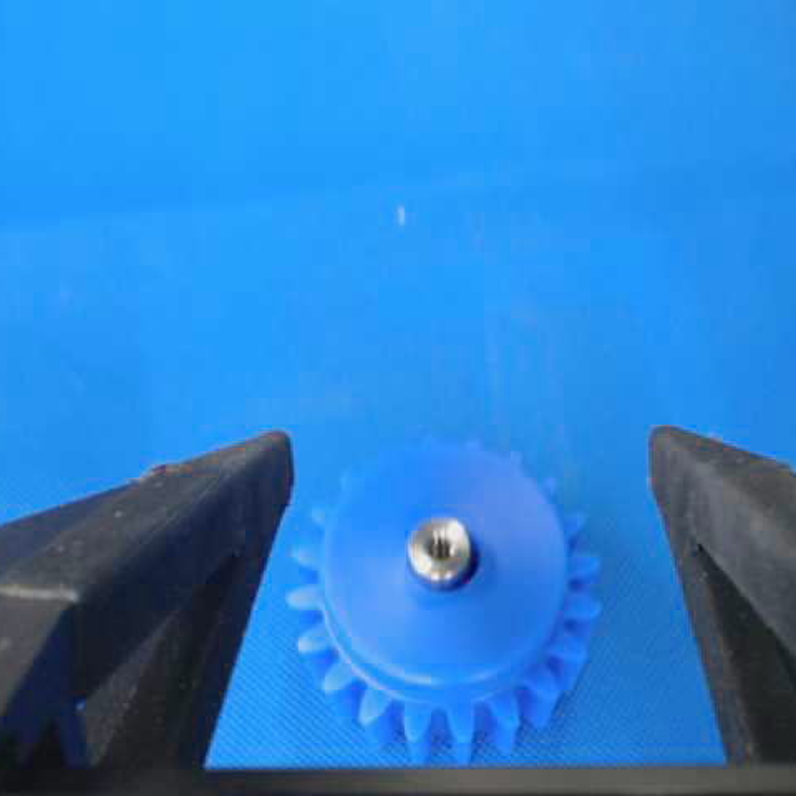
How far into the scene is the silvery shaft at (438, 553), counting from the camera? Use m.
That's 0.204 meters.
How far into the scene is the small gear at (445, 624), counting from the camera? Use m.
That's 0.202 meters.
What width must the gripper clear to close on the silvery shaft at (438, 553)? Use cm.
I'd put it at 1.2 centimeters.
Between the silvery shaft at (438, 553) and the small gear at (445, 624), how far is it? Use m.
Around 0.013 meters.
